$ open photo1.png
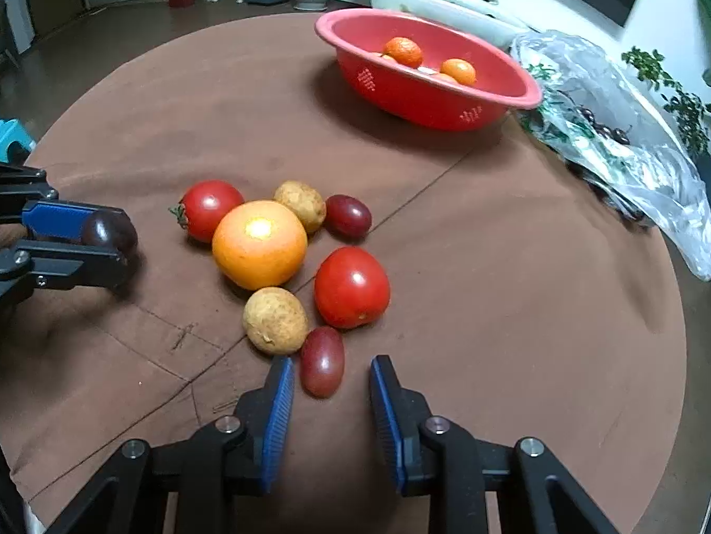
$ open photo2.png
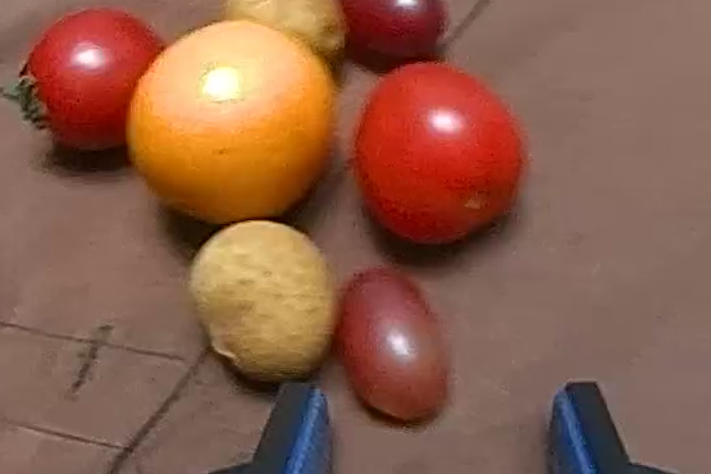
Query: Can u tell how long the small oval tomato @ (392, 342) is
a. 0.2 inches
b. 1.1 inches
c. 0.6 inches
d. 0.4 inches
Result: b. 1.1 inches
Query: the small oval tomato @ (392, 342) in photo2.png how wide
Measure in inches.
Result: 0.7 inches
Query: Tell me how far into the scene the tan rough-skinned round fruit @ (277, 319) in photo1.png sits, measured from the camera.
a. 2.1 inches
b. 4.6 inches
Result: b. 4.6 inches
